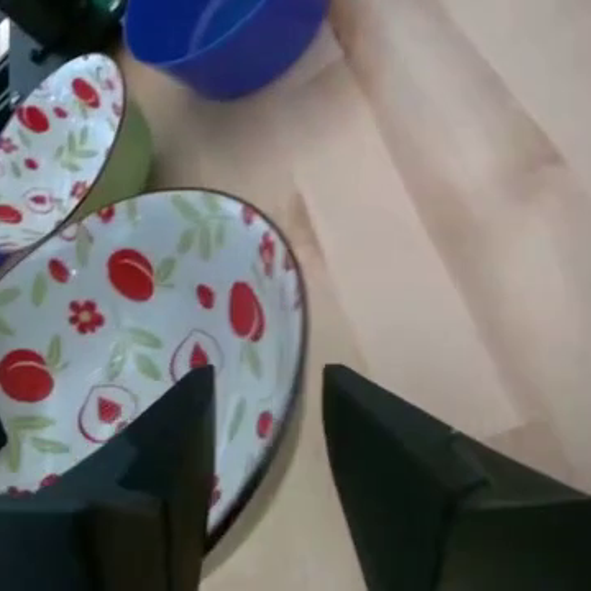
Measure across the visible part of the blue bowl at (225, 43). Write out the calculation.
True span ≈ 9.7 cm
Opposite edges: (130, 50), (304, 50)
Span in the image = 304 − 130 = 174 px
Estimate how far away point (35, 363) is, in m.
0.172
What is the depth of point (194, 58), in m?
0.259
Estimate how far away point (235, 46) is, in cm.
25.7
